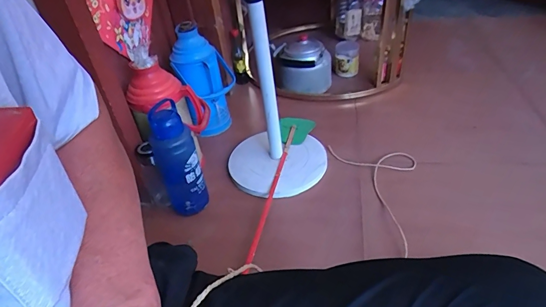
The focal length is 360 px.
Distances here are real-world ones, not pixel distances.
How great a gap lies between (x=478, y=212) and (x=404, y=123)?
0.344 meters

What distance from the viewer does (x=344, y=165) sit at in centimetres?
110.4

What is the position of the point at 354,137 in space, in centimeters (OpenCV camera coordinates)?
(26.9, -5.4, 119.6)

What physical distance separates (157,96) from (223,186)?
0.327 meters

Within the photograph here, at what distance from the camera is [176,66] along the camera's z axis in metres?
1.128

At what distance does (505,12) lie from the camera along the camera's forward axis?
1793 millimetres

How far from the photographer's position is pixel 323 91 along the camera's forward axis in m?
1.386

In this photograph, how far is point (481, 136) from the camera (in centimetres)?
108.4

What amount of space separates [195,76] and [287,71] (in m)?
0.388

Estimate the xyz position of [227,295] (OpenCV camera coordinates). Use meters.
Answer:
(-0.041, 0.127, 0.324)

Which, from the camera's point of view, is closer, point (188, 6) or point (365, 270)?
point (365, 270)

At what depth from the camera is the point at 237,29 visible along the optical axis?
1417mm

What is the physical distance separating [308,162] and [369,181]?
185mm

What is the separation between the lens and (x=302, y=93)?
1.405m

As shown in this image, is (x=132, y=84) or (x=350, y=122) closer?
(x=132, y=84)

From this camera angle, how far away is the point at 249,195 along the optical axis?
1.038 m

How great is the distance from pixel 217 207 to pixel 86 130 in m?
0.737

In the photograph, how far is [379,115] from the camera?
120.2 centimetres

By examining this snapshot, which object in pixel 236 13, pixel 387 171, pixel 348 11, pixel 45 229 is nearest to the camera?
pixel 45 229

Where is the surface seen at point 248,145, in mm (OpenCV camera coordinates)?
(-79, -27, 1175)

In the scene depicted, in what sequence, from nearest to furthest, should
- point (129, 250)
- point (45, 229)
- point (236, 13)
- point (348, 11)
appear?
point (45, 229) → point (129, 250) → point (236, 13) → point (348, 11)

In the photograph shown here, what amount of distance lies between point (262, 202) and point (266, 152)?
0.619 ft

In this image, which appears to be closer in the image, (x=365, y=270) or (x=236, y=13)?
(x=365, y=270)
